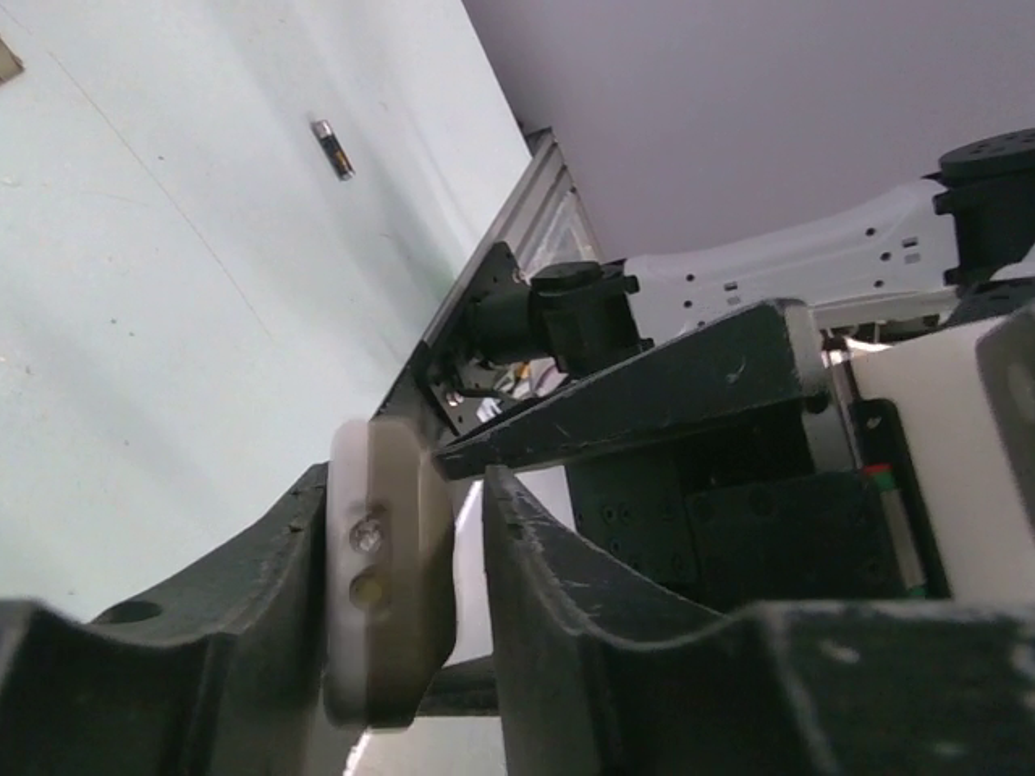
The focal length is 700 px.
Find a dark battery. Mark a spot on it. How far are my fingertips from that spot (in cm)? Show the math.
Where the fingertips would meet: pixel (411, 478), depth ≈ 14.9 cm
Dark battery: pixel (321, 128), depth ≈ 47.9 cm
Forward = object depth - fingertip depth = 47.9 - 14.9 = 33.0 cm
Right of the fingertips ≈ -6.6 cm
Down from the fingertips ≈ -19.9 cm
Straight-line distance = √(forward² + right² + down²) = √(33.0² + (-6.6)² + (-19.9)²) = 39.1 cm
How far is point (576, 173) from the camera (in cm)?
80.0
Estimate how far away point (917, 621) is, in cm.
3.5
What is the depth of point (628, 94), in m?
0.717
